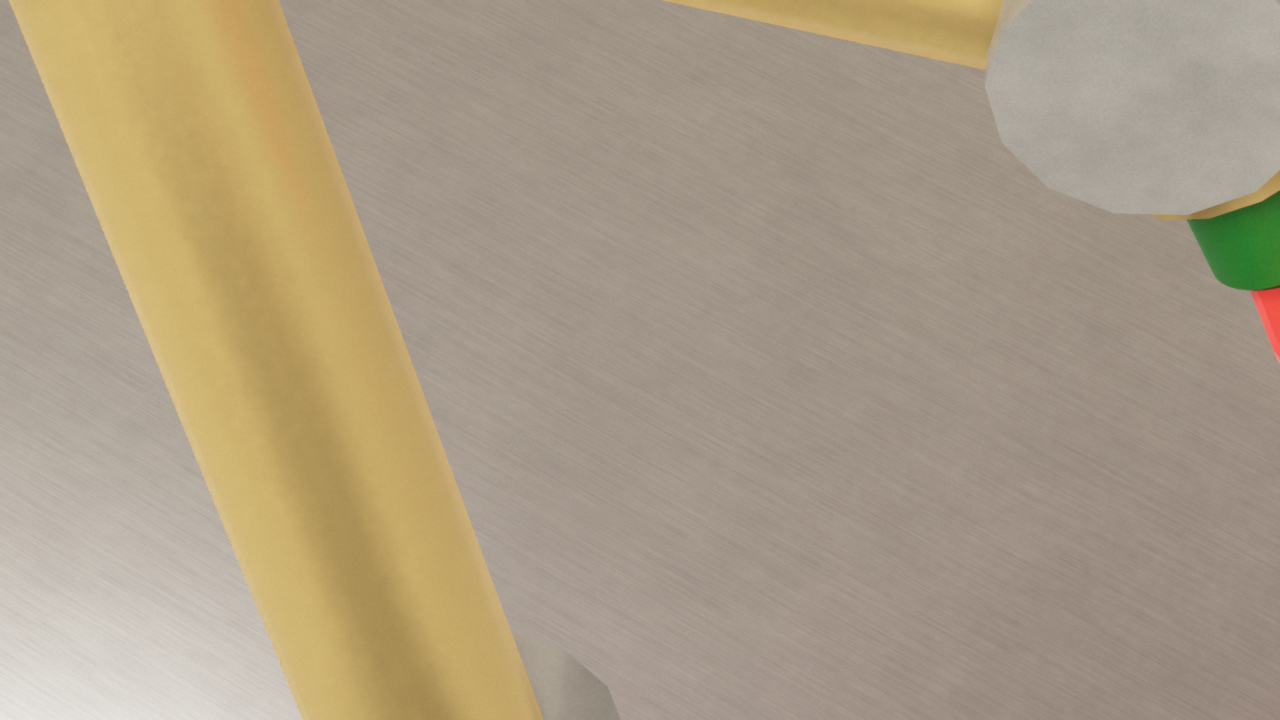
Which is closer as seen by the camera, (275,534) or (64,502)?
(275,534)

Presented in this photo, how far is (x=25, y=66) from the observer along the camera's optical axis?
8.568ft

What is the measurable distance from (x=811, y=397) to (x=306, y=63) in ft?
1.096

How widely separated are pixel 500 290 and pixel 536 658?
1.318 ft

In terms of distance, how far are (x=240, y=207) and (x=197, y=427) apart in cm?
10.9

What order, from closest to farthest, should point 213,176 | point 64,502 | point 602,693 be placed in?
point 213,176, point 602,693, point 64,502

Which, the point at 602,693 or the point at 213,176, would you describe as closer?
the point at 213,176

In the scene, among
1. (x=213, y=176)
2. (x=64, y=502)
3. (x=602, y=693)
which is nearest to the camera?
(x=213, y=176)

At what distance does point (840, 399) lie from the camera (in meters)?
2.419

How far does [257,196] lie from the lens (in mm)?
1854

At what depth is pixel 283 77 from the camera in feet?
6.065

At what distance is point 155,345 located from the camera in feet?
6.285

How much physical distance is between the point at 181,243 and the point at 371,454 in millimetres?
120

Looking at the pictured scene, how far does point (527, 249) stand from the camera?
2.501m

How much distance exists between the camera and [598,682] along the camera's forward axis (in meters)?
2.123

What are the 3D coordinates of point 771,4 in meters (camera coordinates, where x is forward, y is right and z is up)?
(1.791, 0.042, 0.115)

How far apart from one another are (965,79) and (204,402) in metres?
0.743

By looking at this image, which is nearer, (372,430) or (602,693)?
(372,430)

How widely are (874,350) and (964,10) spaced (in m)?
0.664

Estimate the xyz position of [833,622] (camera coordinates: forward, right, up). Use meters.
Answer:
(2.317, 0.081, -0.109)

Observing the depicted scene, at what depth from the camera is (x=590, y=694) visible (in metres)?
2.115

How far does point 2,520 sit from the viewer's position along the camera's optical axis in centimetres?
238.2

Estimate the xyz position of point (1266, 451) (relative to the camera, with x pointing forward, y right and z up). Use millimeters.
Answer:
(2385, 269, -39)
